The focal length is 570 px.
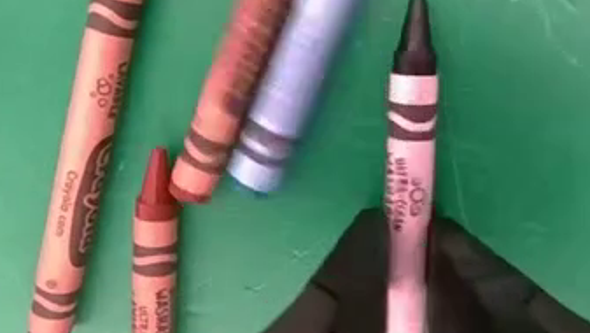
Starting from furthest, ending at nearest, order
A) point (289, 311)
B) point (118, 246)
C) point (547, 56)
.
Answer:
1. point (118, 246)
2. point (547, 56)
3. point (289, 311)

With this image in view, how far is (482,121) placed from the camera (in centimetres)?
9.6

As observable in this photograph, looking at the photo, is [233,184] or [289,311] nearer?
[289,311]

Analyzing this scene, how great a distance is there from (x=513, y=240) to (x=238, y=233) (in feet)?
0.171

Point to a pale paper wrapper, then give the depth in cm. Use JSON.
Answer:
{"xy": [407, 177], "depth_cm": 9.5}

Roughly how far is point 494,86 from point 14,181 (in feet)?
0.314

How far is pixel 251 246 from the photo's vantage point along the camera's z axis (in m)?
0.113

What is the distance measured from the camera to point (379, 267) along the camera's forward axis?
81 millimetres

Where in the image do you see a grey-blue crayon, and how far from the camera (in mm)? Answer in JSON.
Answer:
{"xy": [324, 2], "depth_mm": 94}

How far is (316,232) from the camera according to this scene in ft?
0.358

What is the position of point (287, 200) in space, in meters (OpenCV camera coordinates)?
(-0.001, 0.006, 0.109)

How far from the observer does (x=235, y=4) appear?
10.0cm

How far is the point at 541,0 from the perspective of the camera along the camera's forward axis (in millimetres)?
89

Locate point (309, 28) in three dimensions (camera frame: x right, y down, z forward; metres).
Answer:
(0.003, -0.023, 0.095)

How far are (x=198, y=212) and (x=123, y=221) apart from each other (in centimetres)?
1.6

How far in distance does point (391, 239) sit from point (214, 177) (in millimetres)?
34

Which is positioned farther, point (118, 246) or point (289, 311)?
point (118, 246)

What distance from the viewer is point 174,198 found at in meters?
0.111

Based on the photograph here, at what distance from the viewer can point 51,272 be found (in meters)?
0.117
